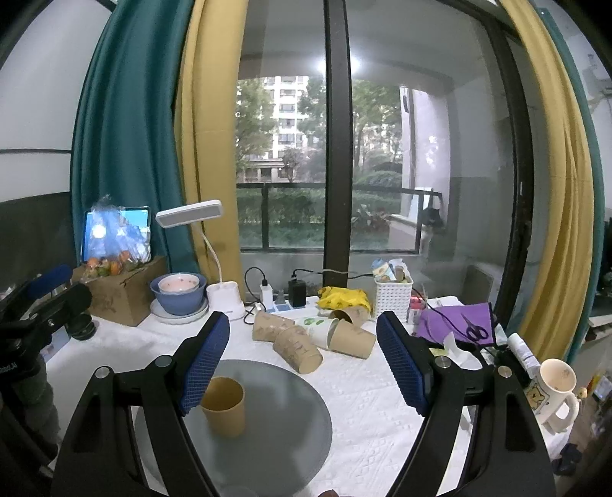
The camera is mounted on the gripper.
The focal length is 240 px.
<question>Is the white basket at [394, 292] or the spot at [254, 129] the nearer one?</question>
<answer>It looks like the white basket at [394, 292] is nearer.</answer>
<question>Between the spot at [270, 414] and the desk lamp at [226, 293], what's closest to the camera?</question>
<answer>The spot at [270, 414] is in front.</answer>
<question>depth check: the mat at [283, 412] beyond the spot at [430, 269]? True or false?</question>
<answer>False.</answer>
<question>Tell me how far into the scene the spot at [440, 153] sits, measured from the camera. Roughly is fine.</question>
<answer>68 cm.</answer>
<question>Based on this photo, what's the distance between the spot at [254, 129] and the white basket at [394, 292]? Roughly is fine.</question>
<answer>Around 63 cm.</answer>
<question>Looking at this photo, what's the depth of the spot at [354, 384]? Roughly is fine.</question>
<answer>About 38 cm from the camera.</answer>
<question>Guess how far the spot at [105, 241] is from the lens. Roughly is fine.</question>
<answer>53 cm.</answer>
